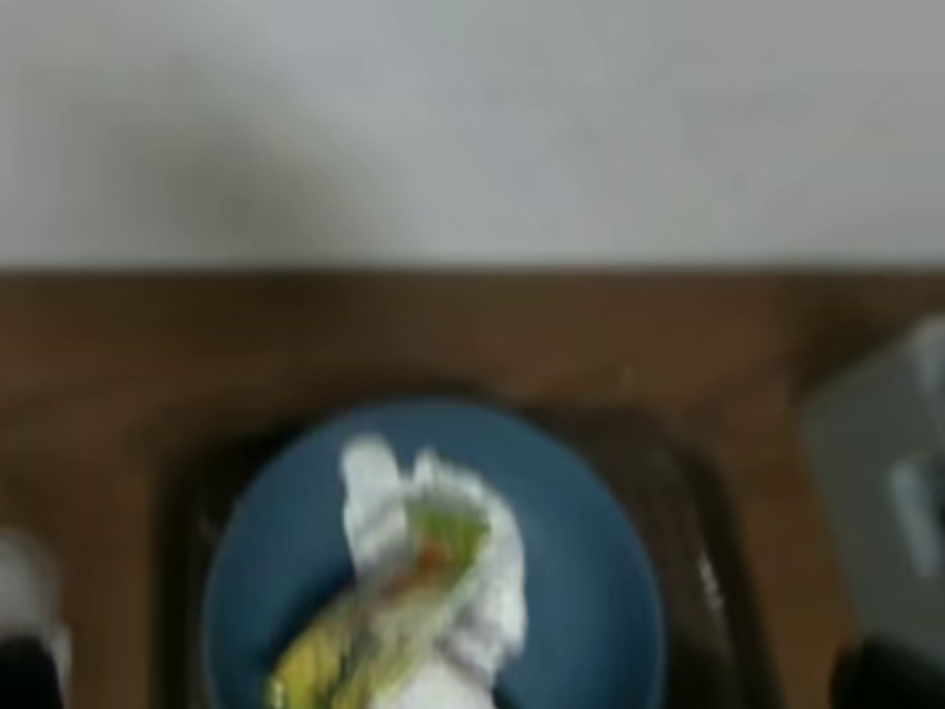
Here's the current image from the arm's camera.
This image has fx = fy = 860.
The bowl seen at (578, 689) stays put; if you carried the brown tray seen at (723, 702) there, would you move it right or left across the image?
left
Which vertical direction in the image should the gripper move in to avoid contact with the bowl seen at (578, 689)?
up
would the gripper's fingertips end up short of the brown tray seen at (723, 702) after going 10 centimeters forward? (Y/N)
Y
